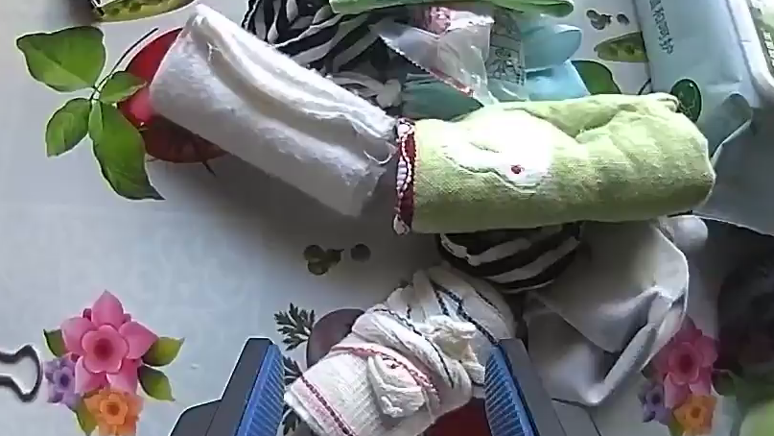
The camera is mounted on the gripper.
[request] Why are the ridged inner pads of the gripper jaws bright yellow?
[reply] The ridged inner pads of the gripper jaws are blue, not yellow.
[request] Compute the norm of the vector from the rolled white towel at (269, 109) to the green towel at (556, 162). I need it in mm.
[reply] 106
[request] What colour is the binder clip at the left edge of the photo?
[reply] Black or dark grey
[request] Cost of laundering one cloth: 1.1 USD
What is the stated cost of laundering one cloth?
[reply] The stated cost of laundering one cloth is 1.1 USD.
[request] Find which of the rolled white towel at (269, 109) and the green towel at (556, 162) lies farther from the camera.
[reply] rolled white towel
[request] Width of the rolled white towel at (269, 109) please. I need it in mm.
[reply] 42
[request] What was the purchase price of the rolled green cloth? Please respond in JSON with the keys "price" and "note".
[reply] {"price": null, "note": "The purchase price cannot be determined from the photo."}
